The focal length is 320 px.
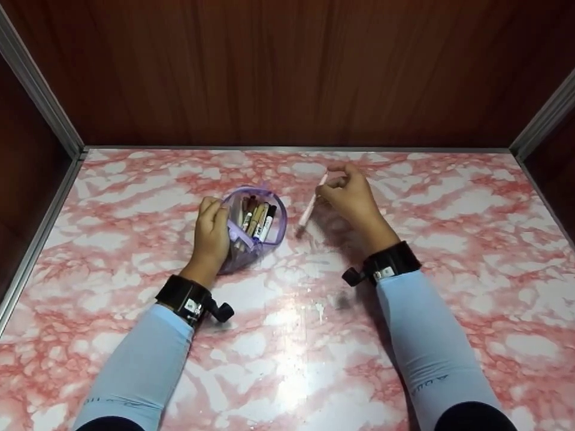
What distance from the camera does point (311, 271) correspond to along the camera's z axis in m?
0.629

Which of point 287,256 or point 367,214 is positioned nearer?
point 367,214

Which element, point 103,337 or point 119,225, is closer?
point 103,337

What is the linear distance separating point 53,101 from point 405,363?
35.57 inches

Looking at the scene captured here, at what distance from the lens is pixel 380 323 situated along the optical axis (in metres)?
0.578

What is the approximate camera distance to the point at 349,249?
67.0 cm

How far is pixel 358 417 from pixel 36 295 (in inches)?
23.80

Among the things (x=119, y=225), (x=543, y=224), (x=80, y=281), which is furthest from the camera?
(x=543, y=224)

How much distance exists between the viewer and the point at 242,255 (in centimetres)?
59.6

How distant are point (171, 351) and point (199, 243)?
185 millimetres

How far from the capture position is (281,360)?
528mm

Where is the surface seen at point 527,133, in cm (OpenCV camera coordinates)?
(61.6, -21.0, 86.9)

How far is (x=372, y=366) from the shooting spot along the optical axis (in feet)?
1.756

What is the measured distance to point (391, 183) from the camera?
784 millimetres

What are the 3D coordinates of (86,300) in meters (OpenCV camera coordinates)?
(-0.375, 0.159, 0.558)

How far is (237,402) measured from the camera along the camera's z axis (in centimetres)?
48.7

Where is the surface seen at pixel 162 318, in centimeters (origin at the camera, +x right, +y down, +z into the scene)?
(-19.9, 16.3, 48.4)

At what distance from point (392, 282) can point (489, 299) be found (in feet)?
0.774

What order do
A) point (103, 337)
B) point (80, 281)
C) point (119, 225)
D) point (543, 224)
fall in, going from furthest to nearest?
1. point (543, 224)
2. point (119, 225)
3. point (80, 281)
4. point (103, 337)

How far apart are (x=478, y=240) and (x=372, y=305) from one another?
0.940ft

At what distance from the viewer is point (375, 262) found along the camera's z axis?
52.8 centimetres

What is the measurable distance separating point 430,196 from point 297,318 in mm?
434

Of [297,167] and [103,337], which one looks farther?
[297,167]
